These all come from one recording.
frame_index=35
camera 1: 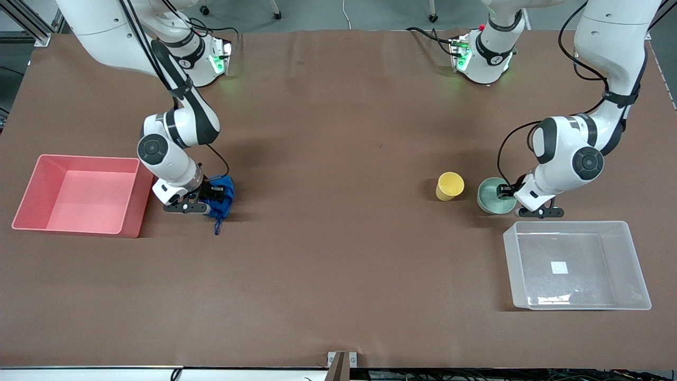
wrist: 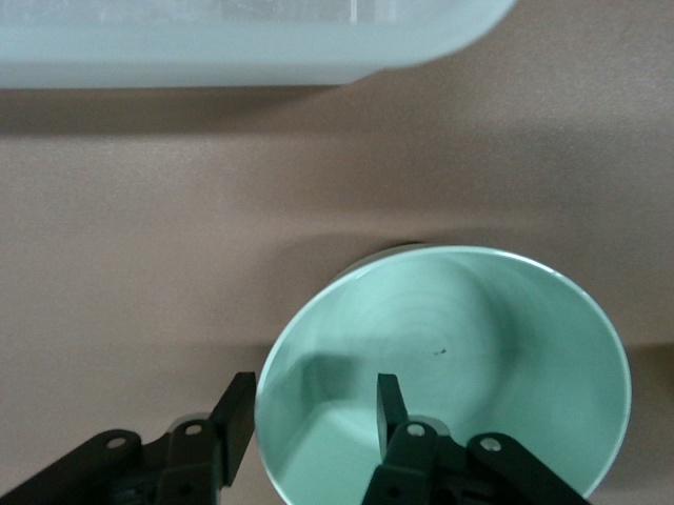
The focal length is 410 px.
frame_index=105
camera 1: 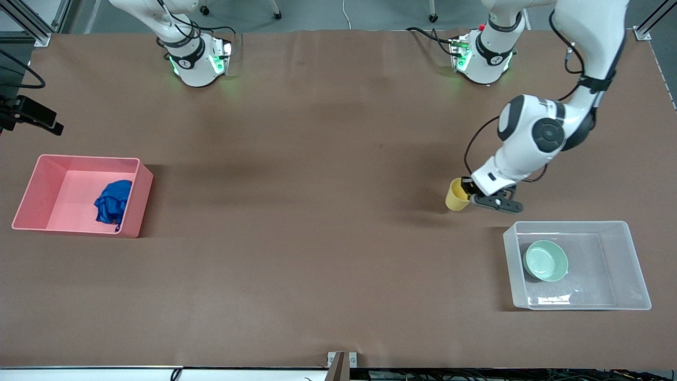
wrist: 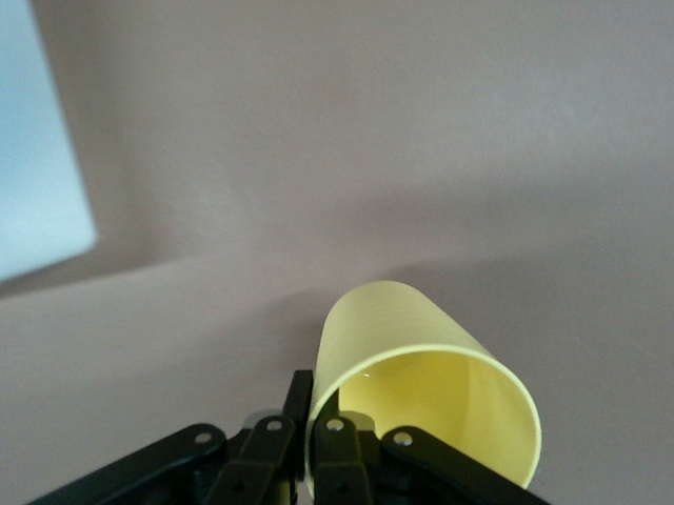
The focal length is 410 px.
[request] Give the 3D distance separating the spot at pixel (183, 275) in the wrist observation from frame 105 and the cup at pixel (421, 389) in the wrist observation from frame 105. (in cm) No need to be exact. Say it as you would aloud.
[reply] fifteen centimetres
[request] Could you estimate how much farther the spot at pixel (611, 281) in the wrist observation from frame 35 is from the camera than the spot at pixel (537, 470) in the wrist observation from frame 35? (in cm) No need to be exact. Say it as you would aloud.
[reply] seven centimetres
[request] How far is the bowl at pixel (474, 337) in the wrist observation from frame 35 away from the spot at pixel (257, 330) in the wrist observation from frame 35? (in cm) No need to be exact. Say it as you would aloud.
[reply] nine centimetres
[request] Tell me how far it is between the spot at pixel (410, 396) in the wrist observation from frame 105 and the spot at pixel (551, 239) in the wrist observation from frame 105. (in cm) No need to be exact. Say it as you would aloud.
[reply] fifteen centimetres
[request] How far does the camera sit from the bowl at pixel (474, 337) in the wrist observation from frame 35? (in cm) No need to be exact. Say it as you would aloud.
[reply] seventeen centimetres
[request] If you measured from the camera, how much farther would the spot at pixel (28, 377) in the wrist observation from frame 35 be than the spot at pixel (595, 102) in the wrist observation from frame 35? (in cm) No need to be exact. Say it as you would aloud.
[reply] three centimetres
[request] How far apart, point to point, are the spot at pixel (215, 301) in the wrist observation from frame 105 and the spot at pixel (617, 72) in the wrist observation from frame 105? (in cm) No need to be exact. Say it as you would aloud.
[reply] twenty-nine centimetres
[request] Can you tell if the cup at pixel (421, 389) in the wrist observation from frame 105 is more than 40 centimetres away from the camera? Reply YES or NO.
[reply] NO
